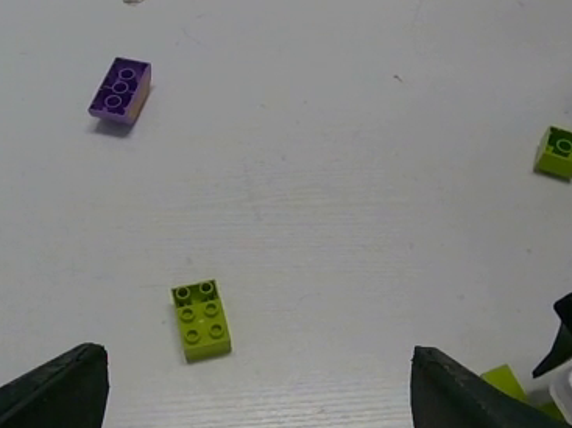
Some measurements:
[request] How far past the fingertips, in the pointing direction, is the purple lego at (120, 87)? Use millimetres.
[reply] Approximately 373 mm
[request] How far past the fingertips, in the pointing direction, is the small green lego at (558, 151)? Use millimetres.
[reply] Approximately 315 mm
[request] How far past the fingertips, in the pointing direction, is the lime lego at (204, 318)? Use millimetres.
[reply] Approximately 163 mm
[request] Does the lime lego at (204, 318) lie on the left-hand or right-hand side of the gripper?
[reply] Left
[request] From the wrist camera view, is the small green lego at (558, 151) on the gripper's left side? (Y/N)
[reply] N
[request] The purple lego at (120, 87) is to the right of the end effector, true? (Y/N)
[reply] N
